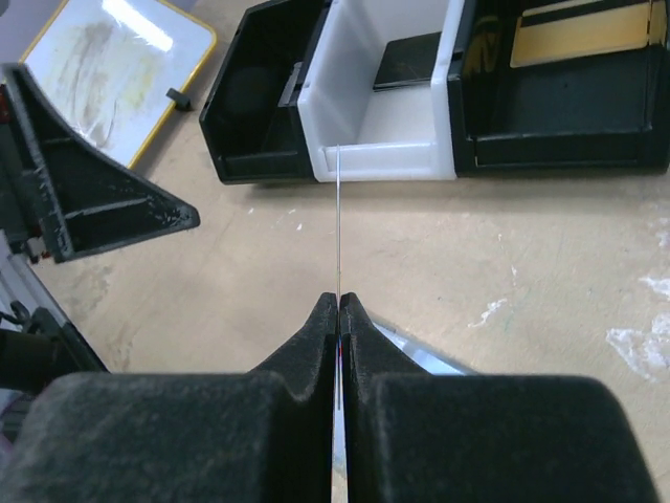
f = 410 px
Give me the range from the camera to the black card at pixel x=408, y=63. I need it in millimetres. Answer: Its depth is about 381 millimetres.
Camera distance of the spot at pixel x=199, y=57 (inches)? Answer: It's roughly 21.7 inches from the lens.
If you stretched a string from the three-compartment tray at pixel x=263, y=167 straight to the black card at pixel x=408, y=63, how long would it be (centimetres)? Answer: Around 16.6 centimetres.
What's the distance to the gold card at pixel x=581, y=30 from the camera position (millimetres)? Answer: Close to 307 millimetres.
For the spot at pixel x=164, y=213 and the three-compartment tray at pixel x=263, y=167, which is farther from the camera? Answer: The three-compartment tray at pixel x=263, y=167 is farther.
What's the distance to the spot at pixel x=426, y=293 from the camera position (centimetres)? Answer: About 29.7 centimetres from the camera.
